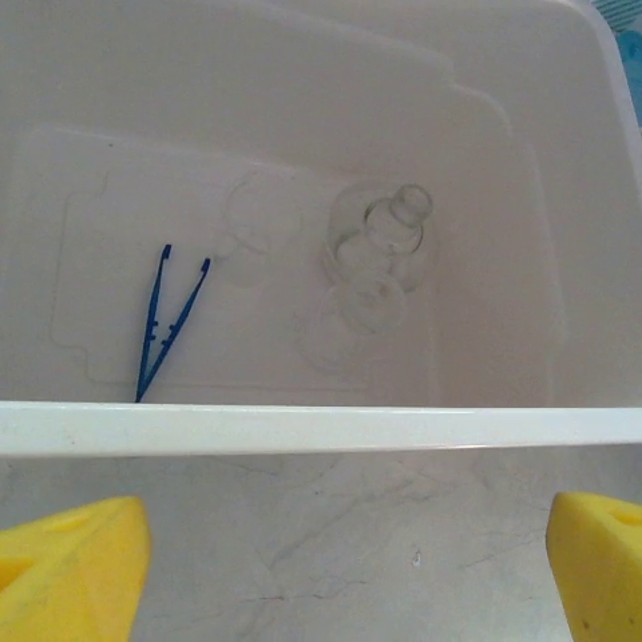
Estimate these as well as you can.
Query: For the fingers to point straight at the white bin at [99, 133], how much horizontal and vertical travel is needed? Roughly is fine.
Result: 16 cm left, then 4 cm up
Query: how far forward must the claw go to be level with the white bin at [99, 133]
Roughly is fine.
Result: roughly 29 cm
